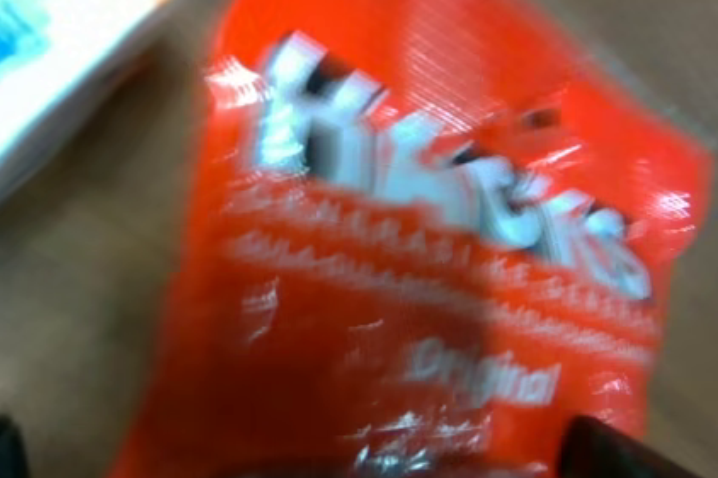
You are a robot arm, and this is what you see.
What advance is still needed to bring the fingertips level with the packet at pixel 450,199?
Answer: 0.4 in
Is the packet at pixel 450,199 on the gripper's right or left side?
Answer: right
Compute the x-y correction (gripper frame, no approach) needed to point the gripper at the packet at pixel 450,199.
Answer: 1.0 in right / 1.7 in up
